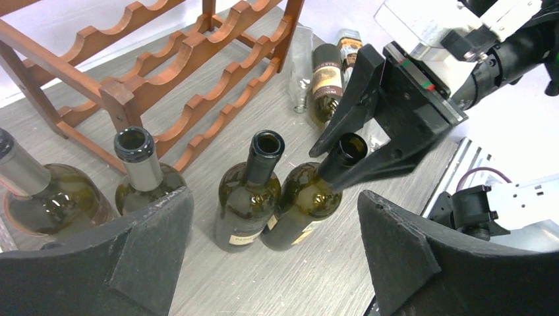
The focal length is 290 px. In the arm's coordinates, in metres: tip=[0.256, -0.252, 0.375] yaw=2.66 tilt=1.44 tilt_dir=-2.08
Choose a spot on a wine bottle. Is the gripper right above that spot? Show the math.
Wine bottle: pixel (57, 205)
Spot straight below the gripper: (227, 291)
Gap right in the image ≈ -0.177 m
Gap up in the image ≈ 0.041 m
Image right, in the arm's axes = (cos(yaw), sin(yaw)) = (cos(2.66), sin(2.66)) = (-0.886, 0.463)
Image up, in the arm's axes = (-sin(yaw), cos(yaw)) = (-0.463, -0.886)
Move = gap right * image right + gap up * image up = -0.177 * (-0.886, 0.463) + 0.041 * (-0.463, -0.886) = (0.138, -0.118) m
Goal = tip + move = (0.256, -0.252) + (0.138, -0.118) = (0.394, -0.370) m
Distance to move = sqrt(0.138^2 + (-0.118)^2) = 0.182 m
Lined up (within 0.02 m)? 0.182 >= 0.02, so no
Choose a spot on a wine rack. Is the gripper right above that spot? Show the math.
Wine rack: pixel (124, 95)
Spot straight below the gripper: (227, 291)
Gap right in the image ≈ -0.126 m
Gap up in the image ≈ 0.127 m
Image right, in the arm's axes = (cos(yaw), sin(yaw)) = (cos(2.66), sin(2.66)) = (-0.886, 0.463)
Image up, in the arm's axes = (-sin(yaw), cos(yaw)) = (-0.463, -0.886)
Move = gap right * image right + gap up * image up = -0.126 * (-0.886, 0.463) + 0.127 * (-0.463, -0.886) = (0.053, -0.171) m
Goal = tip + move = (0.256, -0.252) + (0.053, -0.171) = (0.309, -0.423) m
Distance to move = sqrt(0.053^2 + (-0.171)^2) = 0.179 m
Lined up (within 0.02 m)? 0.179 >= 0.02, so no
